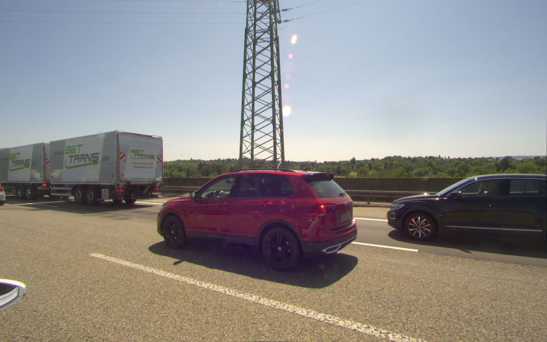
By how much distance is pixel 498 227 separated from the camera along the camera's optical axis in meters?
5.79

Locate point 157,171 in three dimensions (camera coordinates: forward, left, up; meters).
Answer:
(15.26, 6.35, 0.25)

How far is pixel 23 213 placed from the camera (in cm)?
1165

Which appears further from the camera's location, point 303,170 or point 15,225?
point 15,225

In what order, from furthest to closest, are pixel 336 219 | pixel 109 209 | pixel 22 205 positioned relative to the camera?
1. pixel 22 205
2. pixel 109 209
3. pixel 336 219

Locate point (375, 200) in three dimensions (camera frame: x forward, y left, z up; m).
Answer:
(15.62, -5.67, -1.29)

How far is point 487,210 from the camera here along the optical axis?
5871 millimetres

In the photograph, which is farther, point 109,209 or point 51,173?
point 51,173

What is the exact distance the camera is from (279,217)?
4.45m

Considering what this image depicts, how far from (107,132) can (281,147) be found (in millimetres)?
38815

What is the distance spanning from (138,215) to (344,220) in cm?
920

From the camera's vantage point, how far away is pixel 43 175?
17706 mm

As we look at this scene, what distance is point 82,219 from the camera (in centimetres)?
1015

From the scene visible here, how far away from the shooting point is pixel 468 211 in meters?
6.07

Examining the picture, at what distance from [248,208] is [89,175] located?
13.7 metres

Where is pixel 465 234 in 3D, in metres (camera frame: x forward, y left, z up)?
(6.10, -4.19, -1.21)

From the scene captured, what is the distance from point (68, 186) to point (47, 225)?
10739mm

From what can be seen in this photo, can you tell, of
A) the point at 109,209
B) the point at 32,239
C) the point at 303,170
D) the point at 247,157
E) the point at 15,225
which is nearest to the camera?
the point at 303,170

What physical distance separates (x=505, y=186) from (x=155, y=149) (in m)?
14.7

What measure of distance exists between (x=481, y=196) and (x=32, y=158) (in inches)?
969

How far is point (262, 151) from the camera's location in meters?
52.3

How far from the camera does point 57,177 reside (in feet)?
55.4

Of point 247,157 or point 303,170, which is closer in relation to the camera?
point 303,170
